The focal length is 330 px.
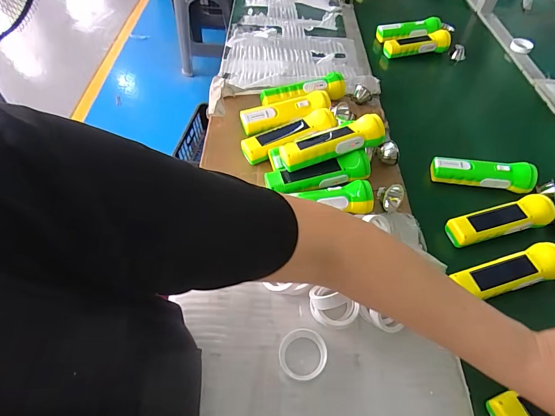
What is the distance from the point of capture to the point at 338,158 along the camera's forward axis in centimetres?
50.5

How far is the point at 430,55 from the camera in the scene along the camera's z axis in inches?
28.69

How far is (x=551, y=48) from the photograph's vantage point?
767mm

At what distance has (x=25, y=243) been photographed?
0.15 metres

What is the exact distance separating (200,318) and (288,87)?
41.3 centimetres

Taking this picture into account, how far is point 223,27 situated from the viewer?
5.392 ft

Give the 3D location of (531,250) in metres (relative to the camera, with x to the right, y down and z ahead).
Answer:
(0.342, 0.058, 0.408)

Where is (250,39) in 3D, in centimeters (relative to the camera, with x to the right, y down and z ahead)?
(-5.4, -36.5, 72.7)

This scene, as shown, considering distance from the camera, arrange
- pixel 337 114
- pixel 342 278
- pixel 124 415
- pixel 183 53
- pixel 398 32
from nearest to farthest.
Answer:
pixel 124 415
pixel 342 278
pixel 337 114
pixel 398 32
pixel 183 53

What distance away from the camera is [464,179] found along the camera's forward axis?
1.641 feet

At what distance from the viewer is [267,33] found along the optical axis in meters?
0.72

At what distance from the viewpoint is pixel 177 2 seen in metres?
1.34

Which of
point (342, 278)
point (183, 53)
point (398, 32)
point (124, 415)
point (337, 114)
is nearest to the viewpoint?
point (124, 415)

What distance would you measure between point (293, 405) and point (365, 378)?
85 millimetres

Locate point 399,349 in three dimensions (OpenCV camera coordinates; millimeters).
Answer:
(144, 166, 372)

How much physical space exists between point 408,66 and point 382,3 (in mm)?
300

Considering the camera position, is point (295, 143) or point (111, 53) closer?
point (295, 143)

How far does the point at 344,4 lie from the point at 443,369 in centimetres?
86.3

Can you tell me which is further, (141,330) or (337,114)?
(337,114)

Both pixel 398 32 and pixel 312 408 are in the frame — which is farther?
pixel 398 32

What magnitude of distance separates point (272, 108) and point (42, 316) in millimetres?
470

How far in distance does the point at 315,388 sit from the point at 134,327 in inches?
9.17

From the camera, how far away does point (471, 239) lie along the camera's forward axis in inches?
17.43
